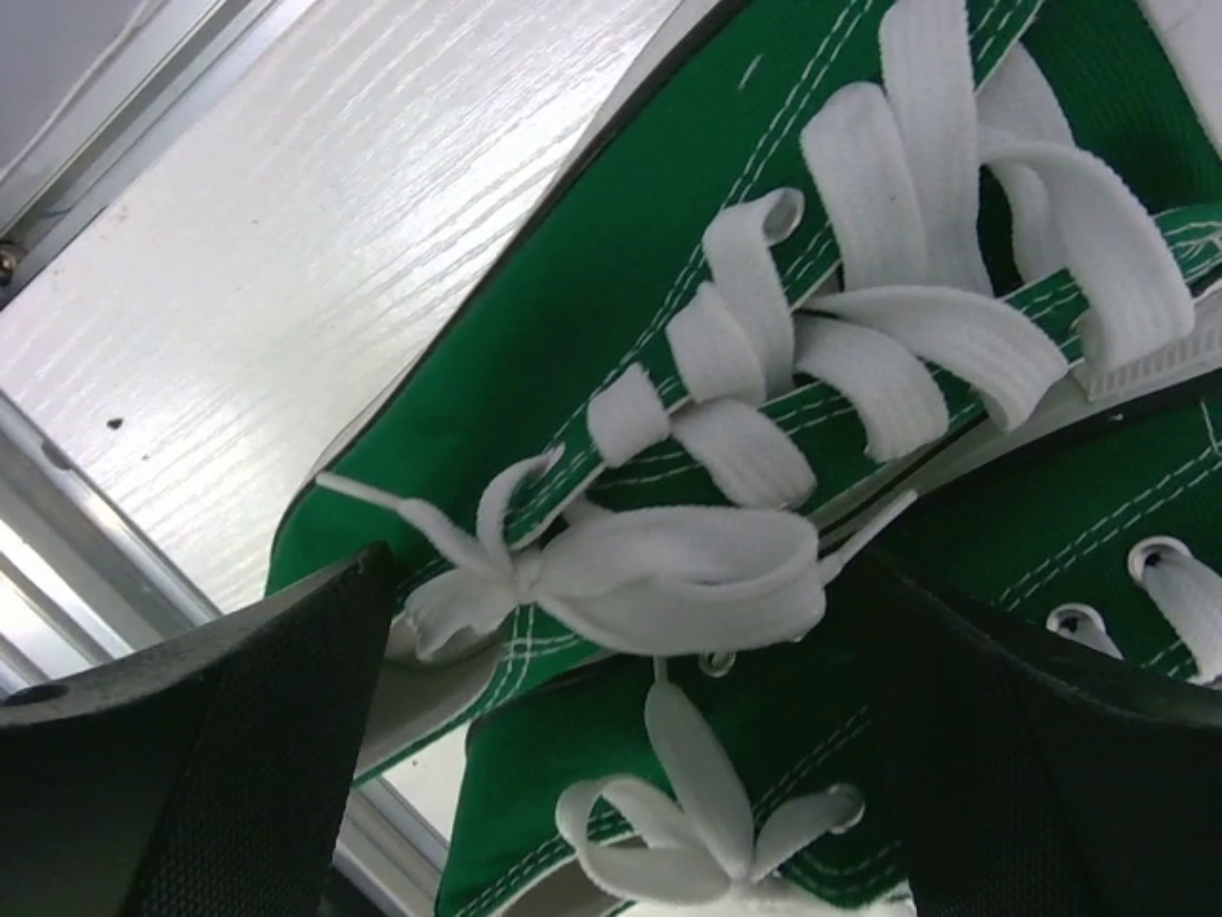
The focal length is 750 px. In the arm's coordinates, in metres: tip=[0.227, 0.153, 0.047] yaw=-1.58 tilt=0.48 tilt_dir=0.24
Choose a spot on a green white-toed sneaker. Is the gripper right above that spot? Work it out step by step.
Green white-toed sneaker: pixel (770, 297)
Spot straight below the gripper: (614, 554)
Error right in the picture ~ 0.025 m
Error up in the picture ~ 0.056 m
Picture right, in the arm's axes = (cos(yaw), sin(yaw)) = (cos(-1.58), sin(-1.58)) = (-0.009, -1.000)
Picture up, in the arm's axes = (-sin(yaw), cos(yaw)) = (1.000, -0.009)
Move = error right * picture right + error up * picture up = 0.025 * (-0.009, -1.000) + 0.056 * (1.000, -0.009) = (0.056, -0.026) m
Goal = tip + move = (0.227, 0.153) + (0.056, -0.026) = (0.283, 0.127) m
Length of the move = sqrt(0.056**2 + (-0.026)**2) = 0.062 m
Lined up (within 0.02 m)? 0.062 >= 0.02, so no
